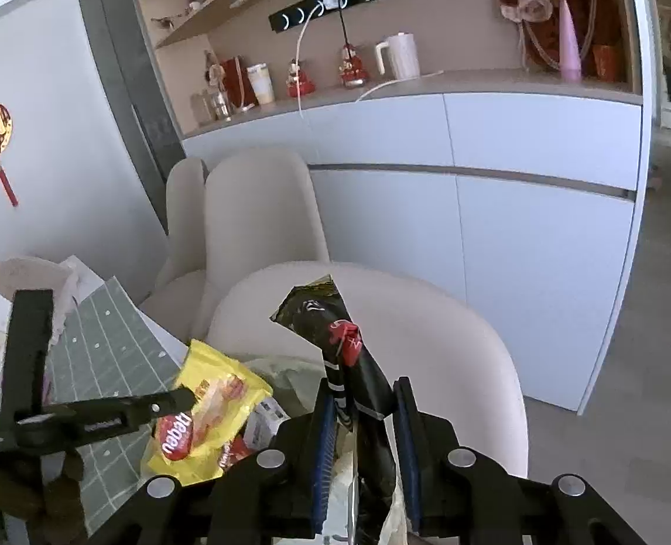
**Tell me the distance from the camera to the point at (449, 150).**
75.9 cm

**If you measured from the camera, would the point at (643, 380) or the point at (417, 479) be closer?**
the point at (417, 479)

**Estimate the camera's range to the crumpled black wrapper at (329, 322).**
11.0 cm

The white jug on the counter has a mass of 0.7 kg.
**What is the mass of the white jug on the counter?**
0.7 kg

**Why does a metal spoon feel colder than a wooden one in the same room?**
Metal conducts heat away from your hand faster than wood does.

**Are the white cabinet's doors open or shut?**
Shut

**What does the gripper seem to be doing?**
It seems to be picking up or throwing away an empty wrapper.

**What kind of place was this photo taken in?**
It is an indoor room with pale padded chairs and a curved white cabinet along the wall.

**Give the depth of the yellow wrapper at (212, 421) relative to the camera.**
26.1 cm

